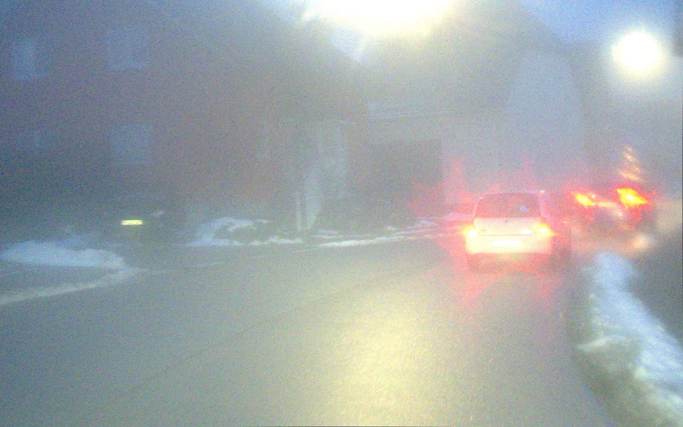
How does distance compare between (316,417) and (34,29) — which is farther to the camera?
(34,29)

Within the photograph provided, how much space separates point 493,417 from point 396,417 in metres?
0.67

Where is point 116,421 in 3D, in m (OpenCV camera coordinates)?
(-1.45, 1.38, 7.95)

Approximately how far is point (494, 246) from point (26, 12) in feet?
71.2

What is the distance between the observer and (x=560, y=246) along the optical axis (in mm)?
21059

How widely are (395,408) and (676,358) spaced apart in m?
3.09

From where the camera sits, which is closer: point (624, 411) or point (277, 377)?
point (624, 411)

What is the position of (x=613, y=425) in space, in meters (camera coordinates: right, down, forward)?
(1.82, 1.42, 8.07)

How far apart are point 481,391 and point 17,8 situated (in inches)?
1227

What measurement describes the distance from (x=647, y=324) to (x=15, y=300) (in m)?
7.75

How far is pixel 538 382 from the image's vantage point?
387 inches

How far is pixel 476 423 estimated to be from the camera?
811 centimetres

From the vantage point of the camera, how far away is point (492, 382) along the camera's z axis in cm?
984

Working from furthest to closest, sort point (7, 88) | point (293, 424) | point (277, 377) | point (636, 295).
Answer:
point (7, 88) > point (636, 295) > point (277, 377) > point (293, 424)

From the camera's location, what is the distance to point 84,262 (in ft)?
70.9

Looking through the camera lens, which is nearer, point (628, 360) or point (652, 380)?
point (652, 380)

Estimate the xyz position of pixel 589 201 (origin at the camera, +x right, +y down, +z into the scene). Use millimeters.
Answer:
(6804, -199, 33054)

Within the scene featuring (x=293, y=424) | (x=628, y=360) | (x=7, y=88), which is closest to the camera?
(x=293, y=424)

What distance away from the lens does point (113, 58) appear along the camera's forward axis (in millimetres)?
36553

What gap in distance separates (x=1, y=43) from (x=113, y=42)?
4116 mm

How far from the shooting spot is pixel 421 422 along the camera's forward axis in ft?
26.6

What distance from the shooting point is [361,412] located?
327 inches

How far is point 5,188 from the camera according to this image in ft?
99.1
